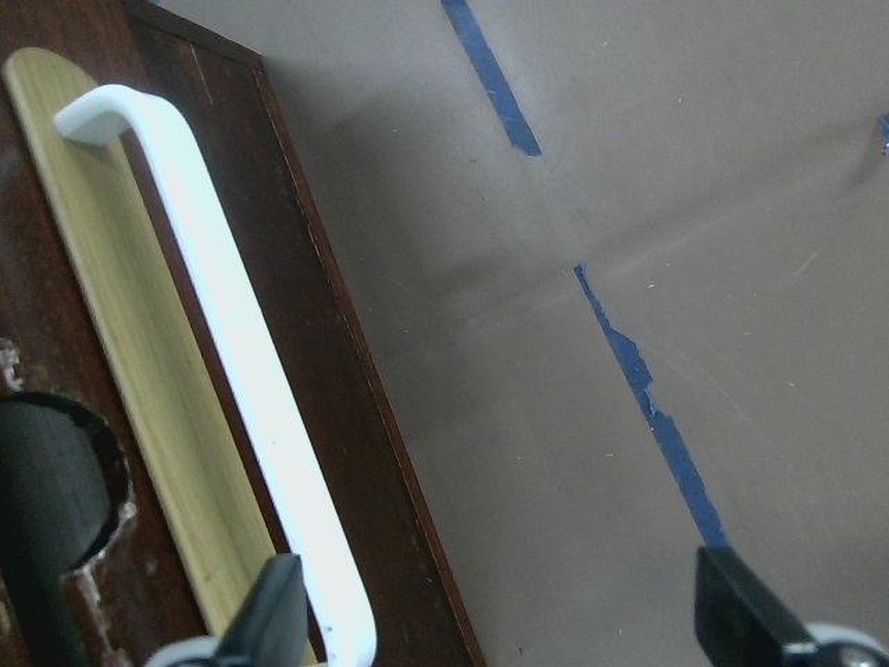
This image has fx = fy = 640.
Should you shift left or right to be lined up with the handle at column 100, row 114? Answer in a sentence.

Compared with the jaws, the handle at column 100, row 114 is off to the left.

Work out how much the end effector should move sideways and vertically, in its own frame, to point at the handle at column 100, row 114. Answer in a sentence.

To line the gripper up with the handle at column 100, row 114 in its own frame, it should move 4.0 inches to the left and 4.5 inches up.

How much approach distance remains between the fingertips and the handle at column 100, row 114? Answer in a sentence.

The approach depth from the fingertips to the handle at column 100, row 114 is about 0.6 inches.

